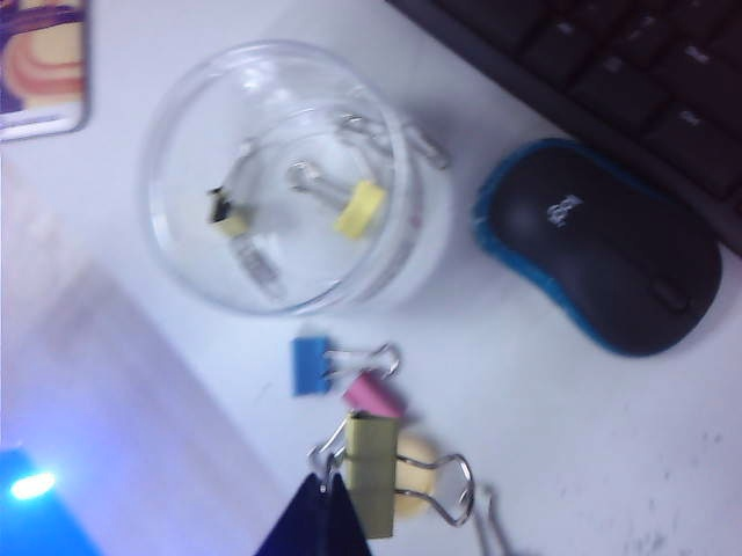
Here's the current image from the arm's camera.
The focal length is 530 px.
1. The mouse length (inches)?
3.7 inches
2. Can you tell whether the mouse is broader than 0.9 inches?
yes
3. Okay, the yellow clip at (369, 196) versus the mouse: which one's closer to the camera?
the mouse
